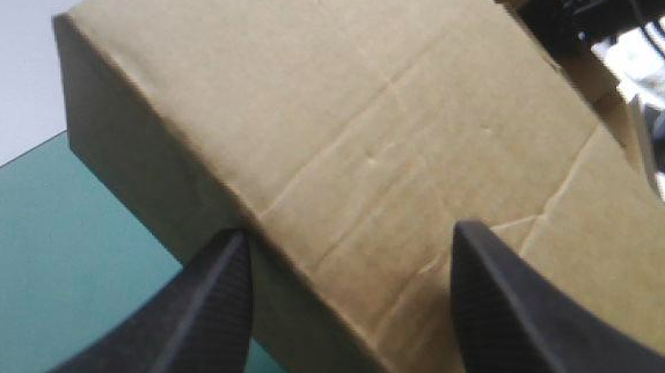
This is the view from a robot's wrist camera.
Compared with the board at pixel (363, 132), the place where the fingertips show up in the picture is lower.
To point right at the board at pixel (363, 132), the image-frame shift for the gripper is up.
